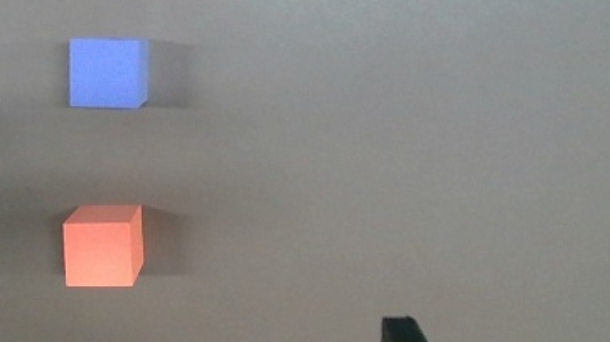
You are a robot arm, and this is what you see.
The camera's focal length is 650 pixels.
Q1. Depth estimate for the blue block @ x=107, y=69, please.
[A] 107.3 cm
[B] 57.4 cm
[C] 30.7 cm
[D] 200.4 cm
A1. [B] 57.4 cm

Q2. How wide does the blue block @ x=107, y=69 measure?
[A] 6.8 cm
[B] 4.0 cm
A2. [A] 6.8 cm

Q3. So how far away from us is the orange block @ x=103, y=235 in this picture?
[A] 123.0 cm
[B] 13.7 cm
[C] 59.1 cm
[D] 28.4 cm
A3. [C] 59.1 cm

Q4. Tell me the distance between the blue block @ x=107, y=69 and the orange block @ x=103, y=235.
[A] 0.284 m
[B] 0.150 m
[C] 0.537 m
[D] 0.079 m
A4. [B] 0.150 m

